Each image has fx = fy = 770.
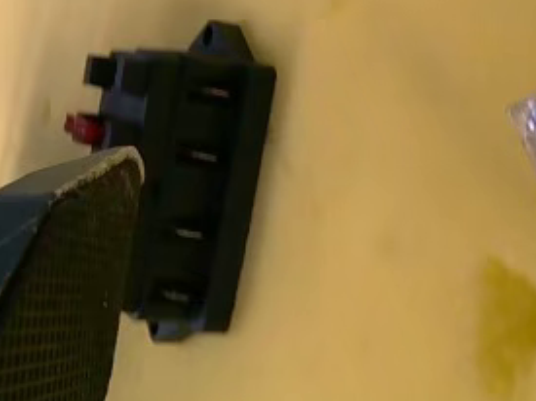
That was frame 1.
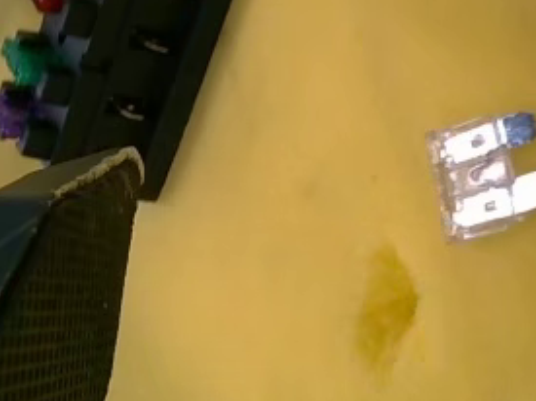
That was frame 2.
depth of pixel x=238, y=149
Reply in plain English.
Looks like 181mm.
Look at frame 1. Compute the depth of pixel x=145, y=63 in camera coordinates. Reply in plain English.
It's roughly 172mm from the lens.
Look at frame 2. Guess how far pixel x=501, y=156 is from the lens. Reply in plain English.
About 117mm from the camera.
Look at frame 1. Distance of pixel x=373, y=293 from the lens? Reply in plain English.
139mm from the camera.
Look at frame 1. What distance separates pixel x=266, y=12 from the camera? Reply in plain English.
Maybe 184mm.
